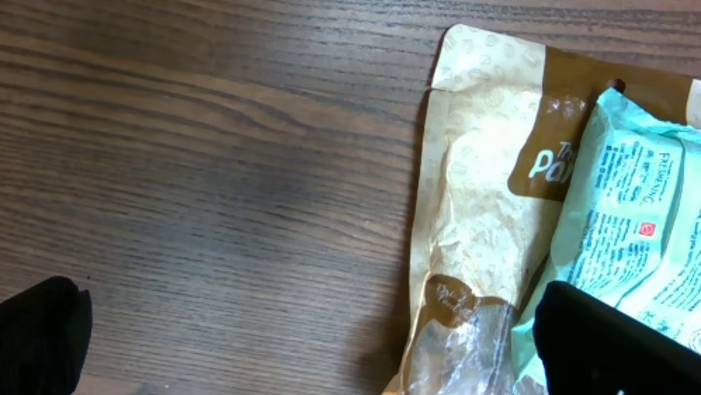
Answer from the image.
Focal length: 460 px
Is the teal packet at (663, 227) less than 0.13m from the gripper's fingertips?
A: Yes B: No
B
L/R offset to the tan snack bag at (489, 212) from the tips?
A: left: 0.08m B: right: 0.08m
B
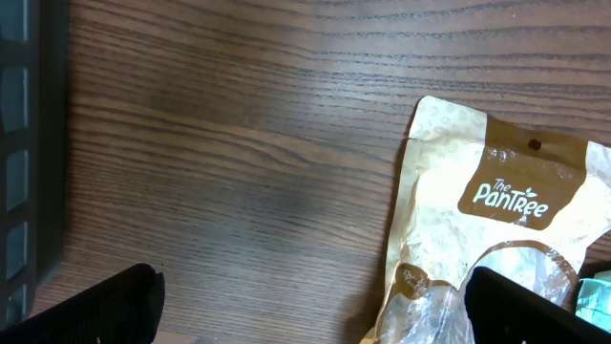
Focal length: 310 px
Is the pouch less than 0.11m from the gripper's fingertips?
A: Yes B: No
B
